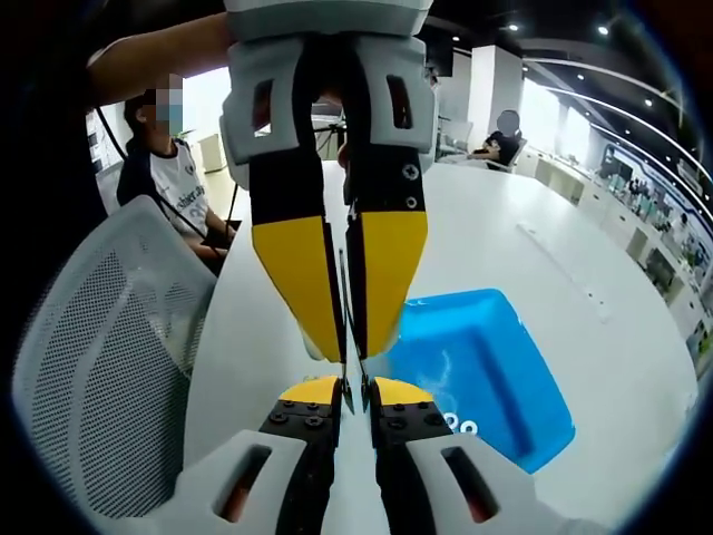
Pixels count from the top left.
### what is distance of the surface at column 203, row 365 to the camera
approximately 7.3 inches

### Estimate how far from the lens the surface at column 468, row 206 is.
approximately 18.8 inches

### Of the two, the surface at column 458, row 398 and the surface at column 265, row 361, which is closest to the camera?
the surface at column 458, row 398

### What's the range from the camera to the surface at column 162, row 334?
approximately 7.2 inches

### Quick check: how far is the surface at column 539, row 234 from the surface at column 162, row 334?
approximately 26.7 inches

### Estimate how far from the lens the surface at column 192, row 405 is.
approximately 6.0 inches

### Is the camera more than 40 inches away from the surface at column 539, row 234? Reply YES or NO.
NO

